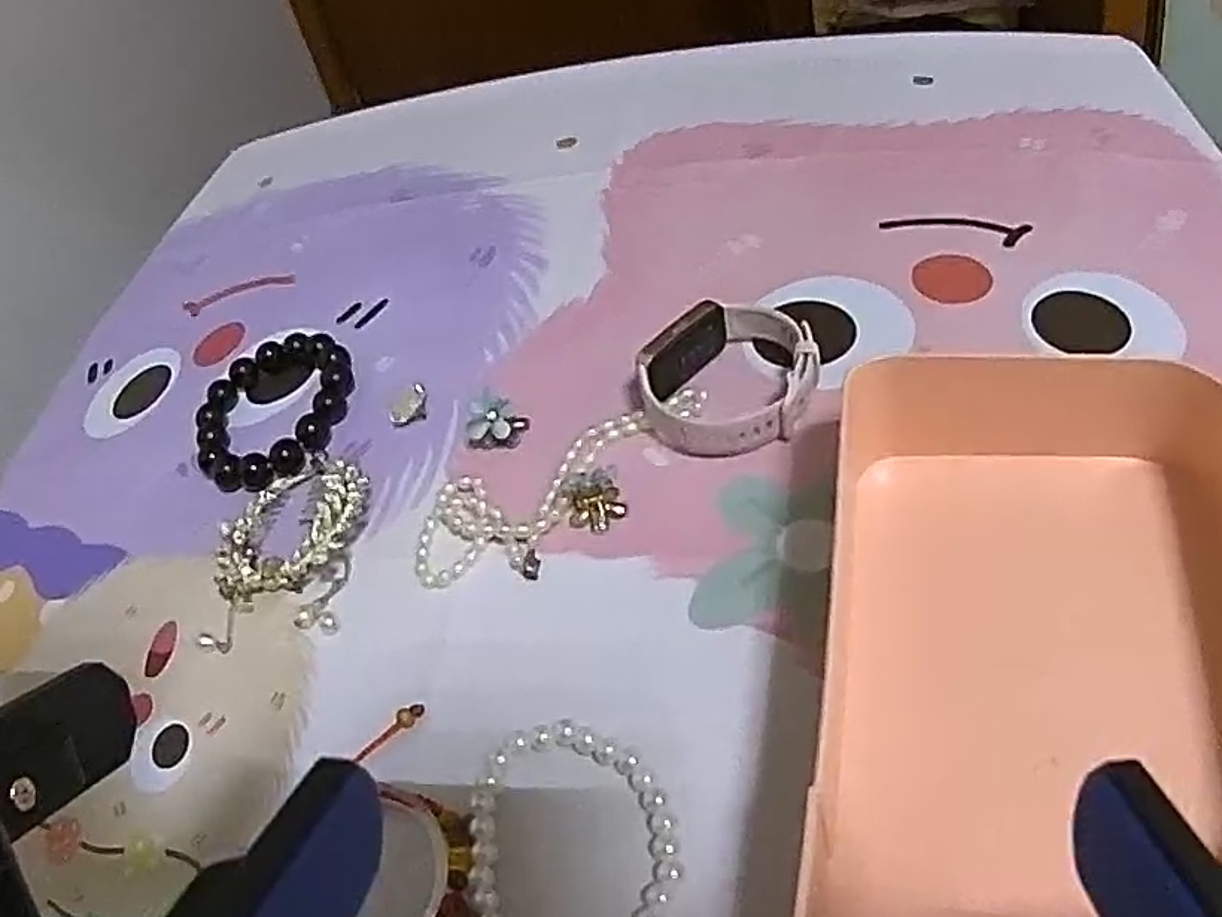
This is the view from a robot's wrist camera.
Can you estimate how wide the watch actually is? Reply in plain English. The watch measures 6.5 centimetres across.
How far from the peach tray at x=1067, y=577 is the watch at x=687, y=349? Reply in plain English. Straight-line distance, the watch at x=687, y=349 to the peach tray at x=1067, y=577: 16.1 centimetres.
